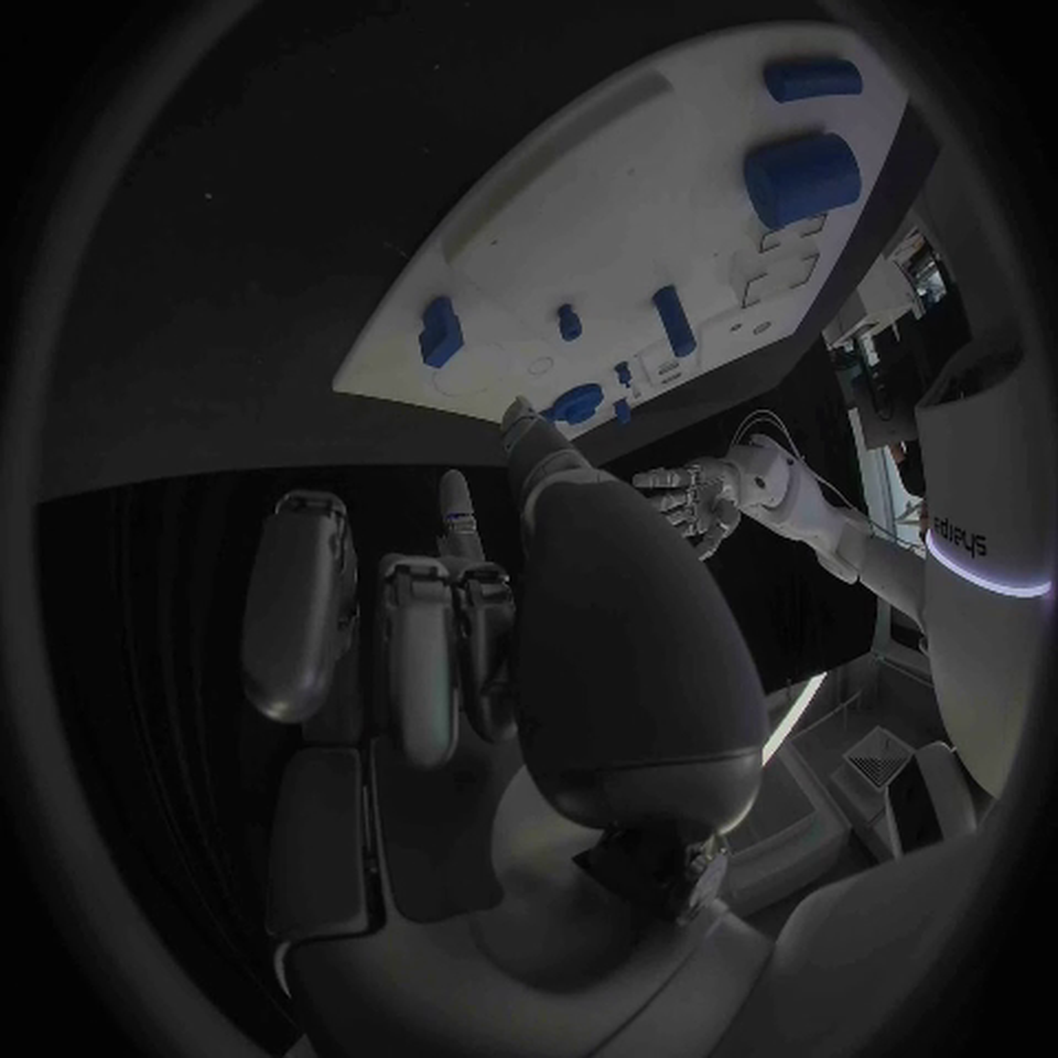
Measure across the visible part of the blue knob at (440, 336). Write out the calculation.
True span ≈ 3.2 cm
Endpoints: (440, 296), (440, 366)
Span in pixels = 366 − 296 = 70 px
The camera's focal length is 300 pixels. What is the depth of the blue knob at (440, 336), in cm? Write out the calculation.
Depth = focal length × true span / span in pixels = 300 × 3.2 / 70 = 13.7 cm
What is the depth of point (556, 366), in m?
0.25
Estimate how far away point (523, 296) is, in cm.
14.0
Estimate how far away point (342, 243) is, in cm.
9.3
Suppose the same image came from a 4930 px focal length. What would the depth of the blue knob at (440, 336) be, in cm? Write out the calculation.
Depth = focal length × true span / span in pixels = 4930 × 3.2 / 70 = 225.4 cm
